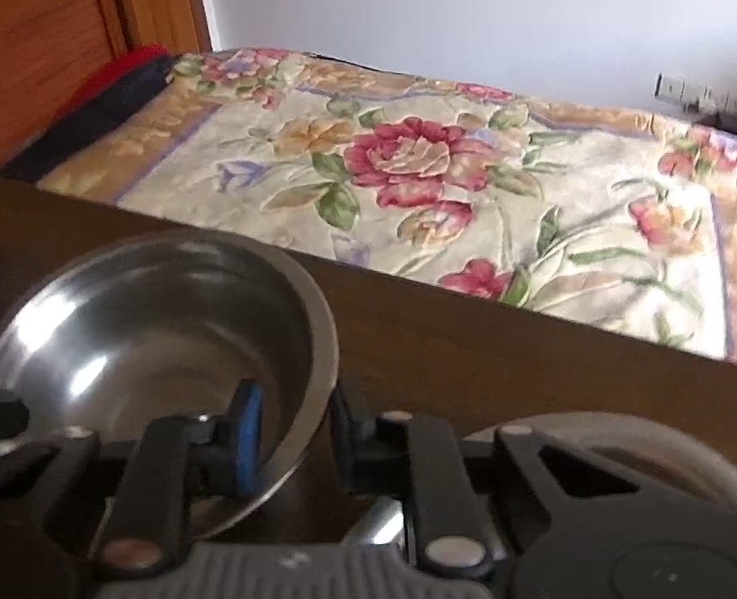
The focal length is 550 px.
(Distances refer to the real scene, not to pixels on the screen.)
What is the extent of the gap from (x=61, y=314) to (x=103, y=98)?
100.5cm

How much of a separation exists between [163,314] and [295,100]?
3.268 feet

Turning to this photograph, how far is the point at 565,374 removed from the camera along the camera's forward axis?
0.657 feet

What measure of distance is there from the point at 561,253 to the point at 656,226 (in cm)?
18.2

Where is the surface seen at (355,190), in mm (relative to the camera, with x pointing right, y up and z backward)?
(-19, 172, -859)

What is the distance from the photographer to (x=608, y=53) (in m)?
1.512

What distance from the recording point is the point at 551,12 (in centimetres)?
149.7

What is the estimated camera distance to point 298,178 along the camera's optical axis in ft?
2.899

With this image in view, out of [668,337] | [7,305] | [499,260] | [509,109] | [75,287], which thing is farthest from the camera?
[509,109]

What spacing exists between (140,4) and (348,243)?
1454 millimetres

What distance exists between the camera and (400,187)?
0.862 meters

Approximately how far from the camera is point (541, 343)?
0.211m

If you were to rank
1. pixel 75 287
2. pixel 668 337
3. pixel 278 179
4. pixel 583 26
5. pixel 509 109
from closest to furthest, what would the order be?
pixel 75 287, pixel 668 337, pixel 278 179, pixel 509 109, pixel 583 26

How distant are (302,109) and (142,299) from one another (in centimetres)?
95.8

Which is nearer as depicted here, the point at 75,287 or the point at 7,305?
the point at 75,287

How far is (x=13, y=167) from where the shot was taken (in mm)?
815

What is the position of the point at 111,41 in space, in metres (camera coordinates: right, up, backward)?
(-0.551, 0.562, -1.007)

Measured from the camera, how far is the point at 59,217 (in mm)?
284

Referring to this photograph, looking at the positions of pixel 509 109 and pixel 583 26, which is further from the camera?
pixel 583 26

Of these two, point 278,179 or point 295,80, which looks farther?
point 295,80

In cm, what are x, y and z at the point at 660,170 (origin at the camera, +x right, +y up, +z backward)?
(52.6, 21.6, -85.8)

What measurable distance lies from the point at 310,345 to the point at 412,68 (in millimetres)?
1909

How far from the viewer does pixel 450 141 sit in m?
0.948
